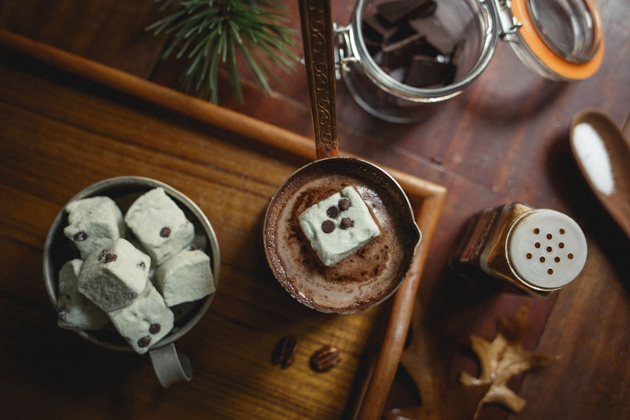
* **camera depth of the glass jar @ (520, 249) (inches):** 11.3
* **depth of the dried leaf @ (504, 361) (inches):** 13.5
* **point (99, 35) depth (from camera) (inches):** 13.5
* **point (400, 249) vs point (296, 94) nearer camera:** point (400, 249)
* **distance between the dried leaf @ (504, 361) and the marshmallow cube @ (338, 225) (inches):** 6.4
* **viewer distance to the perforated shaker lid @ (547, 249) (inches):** 11.4
